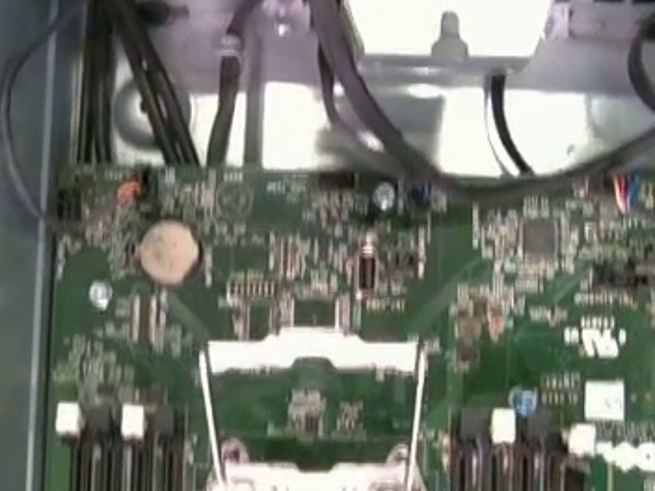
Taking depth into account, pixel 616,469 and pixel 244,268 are 13.9 cm apart.
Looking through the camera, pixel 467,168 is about 26.5 cm away.
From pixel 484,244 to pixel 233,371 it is 9.3 cm.
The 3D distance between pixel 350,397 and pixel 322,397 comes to 0.9 cm.
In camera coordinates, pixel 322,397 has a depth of 24.2 cm.
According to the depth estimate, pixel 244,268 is 24.7 cm from the camera.
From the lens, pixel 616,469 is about 24.0 cm away.
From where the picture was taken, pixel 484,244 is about 24.9 cm away.
